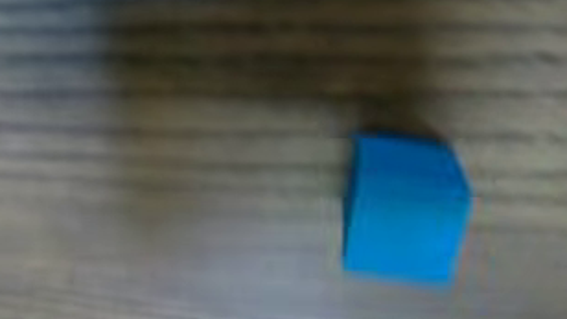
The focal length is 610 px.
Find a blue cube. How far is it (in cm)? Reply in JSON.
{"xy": [405, 209], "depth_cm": 13.5}
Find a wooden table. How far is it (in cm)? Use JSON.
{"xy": [8, 65], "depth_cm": 15.1}
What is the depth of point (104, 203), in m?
0.167
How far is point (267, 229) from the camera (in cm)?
16.9
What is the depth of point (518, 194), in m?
0.163
